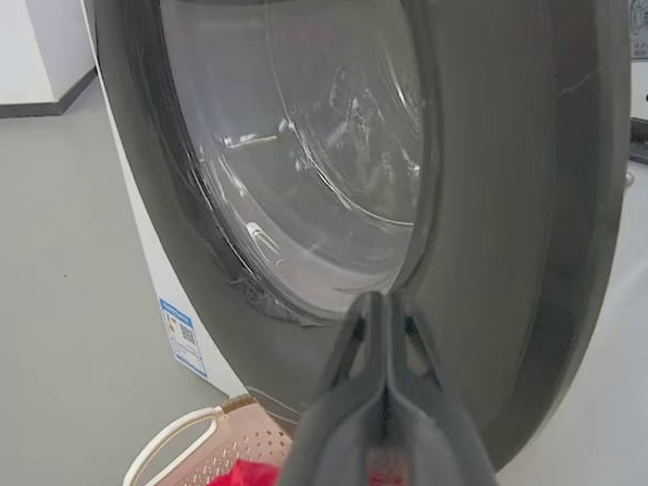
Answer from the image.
What's the range from the camera to point 556,444?

35.2 centimetres.

Camera distance of point 9,462?

64.1 centimetres.

Is the camera more than 200 centimetres away from point 215,377?

Nope.

Distance of point 260,468 from the lens?

46.5 centimetres.

How far do you reckon point 556,444 is from point 215,377?

45.8 centimetres.

What is the true 3D distance from point 91,338 to point 49,473?

22.3 centimetres.

